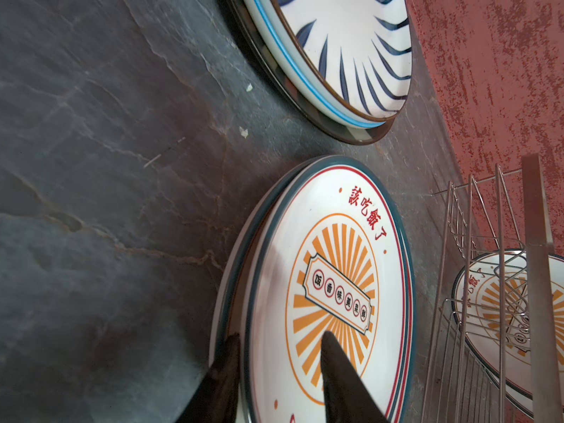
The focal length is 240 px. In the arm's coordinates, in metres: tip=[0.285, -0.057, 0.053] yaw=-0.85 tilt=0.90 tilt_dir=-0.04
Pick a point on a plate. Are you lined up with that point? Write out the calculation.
Plate: at (331, 269)
Spot straight below the gripper: (263, 340)
Gap right in the image ≈ 0.069 m
Gap up in the image ≈ 0.022 m
Image right, in the arm's axes = (cos(yaw), sin(yaw)) = (cos(-0.85), sin(-0.85)) = (0.660, -0.751)
Image up, in the arm's axes = (-sin(yaw), cos(yaw)) = (0.751, 0.660)
Move = gap right × image right + gap up × image up = 0.069 × (0.660, -0.751) + 0.022 × (0.751, 0.660) = (0.062, -0.037) m
Target = tip + move = (0.285, -0.057) + (0.062, -0.037) = (0.347, -0.094) m
Length of the move = √(0.062² + (-0.037)²) = 0.072 m
Lined up (within 0.02 m)? 0.072 ≥ 0.02, so no
